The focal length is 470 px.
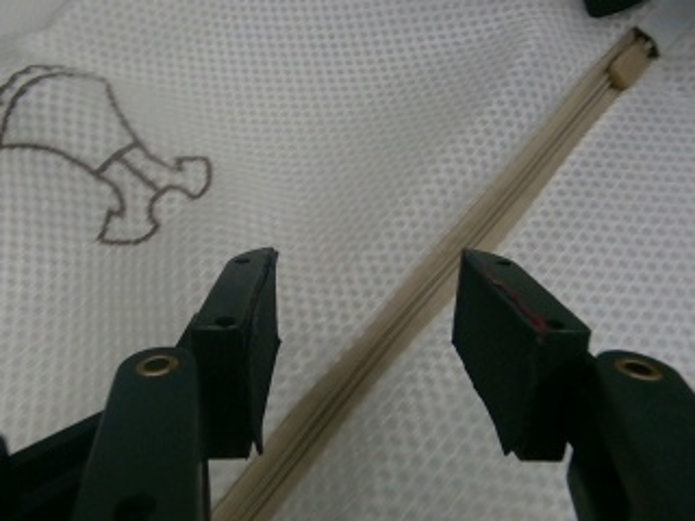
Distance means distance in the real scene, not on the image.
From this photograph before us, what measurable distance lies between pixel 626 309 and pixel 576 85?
9.0cm

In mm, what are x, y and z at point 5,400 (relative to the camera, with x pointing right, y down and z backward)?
(-100, 41, -131)

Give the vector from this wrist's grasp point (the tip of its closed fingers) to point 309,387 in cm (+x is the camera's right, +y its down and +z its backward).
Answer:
(-1.4, 2.9, -2.1)

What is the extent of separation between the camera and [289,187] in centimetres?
18.4

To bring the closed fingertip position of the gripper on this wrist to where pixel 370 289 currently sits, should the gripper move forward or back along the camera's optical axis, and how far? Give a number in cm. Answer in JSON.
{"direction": "forward", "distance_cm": 4.4}

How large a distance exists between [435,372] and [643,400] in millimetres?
76

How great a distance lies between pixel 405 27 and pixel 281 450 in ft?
0.56

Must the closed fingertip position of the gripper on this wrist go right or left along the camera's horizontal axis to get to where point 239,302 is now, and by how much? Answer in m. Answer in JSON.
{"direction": "left", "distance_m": 0.022}

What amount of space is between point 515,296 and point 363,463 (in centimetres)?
7.9

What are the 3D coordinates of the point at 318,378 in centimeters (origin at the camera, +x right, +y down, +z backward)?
(-0.9, 3.5, -13.8)

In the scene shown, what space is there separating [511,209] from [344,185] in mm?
62

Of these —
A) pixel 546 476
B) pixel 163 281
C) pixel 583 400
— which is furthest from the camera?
pixel 163 281

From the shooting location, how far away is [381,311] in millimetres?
153

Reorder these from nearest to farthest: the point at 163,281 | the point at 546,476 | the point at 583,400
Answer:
the point at 583,400 → the point at 546,476 → the point at 163,281

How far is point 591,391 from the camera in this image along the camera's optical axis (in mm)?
69

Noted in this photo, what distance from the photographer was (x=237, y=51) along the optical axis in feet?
0.65

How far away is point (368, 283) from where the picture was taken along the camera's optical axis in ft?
0.52

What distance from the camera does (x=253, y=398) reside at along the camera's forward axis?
0.08 meters

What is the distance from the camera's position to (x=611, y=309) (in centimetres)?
16.0

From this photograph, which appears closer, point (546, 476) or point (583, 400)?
point (583, 400)

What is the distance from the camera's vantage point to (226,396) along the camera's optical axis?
0.07m

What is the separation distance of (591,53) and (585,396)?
0.569 ft

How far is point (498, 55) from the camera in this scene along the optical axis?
0.19m

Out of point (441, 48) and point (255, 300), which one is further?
point (441, 48)

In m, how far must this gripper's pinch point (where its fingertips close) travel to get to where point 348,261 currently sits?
0.05

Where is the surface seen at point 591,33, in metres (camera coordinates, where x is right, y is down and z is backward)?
(0.099, -0.093, -0.197)
